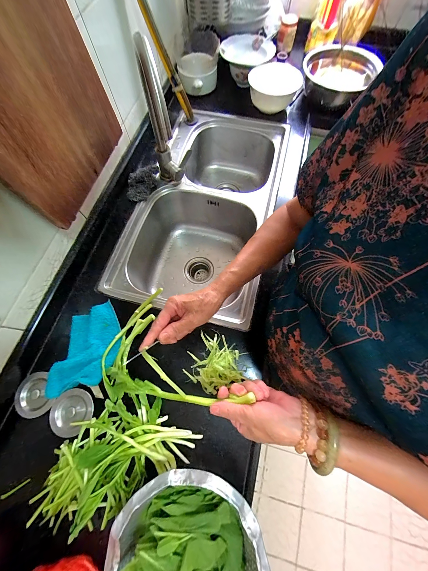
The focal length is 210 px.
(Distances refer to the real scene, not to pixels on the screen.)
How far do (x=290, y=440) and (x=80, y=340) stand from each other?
0.473 m

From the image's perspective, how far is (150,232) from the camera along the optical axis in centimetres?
82.3

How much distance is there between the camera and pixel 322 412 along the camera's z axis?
0.277m

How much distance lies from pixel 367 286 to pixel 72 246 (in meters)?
0.626

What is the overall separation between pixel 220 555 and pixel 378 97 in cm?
60.0

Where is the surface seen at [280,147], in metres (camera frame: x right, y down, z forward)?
(0.239, -0.493, 0.752)

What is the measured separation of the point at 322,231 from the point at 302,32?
4.295ft

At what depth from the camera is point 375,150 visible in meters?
0.176

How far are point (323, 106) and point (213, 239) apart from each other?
24.62 inches

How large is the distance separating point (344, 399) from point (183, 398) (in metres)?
0.228

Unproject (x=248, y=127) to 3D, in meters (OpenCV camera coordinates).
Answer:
(0.136, -0.618, 0.821)

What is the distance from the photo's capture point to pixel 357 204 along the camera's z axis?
188 mm

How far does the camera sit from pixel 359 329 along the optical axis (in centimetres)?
18.9

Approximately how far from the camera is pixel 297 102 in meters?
0.848

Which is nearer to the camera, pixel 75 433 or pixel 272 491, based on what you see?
pixel 75 433

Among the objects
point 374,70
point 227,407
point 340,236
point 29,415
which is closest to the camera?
point 340,236

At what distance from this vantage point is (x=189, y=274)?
837mm

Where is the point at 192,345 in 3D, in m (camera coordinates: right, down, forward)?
(-0.051, 0.142, 0.495)

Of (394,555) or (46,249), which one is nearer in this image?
(46,249)

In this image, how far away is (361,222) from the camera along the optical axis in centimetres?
18.7

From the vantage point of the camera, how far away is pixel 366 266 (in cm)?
18.1

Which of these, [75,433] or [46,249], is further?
[46,249]

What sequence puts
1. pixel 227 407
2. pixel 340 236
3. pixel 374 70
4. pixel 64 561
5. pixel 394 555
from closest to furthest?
pixel 340 236 < pixel 227 407 < pixel 64 561 < pixel 374 70 < pixel 394 555
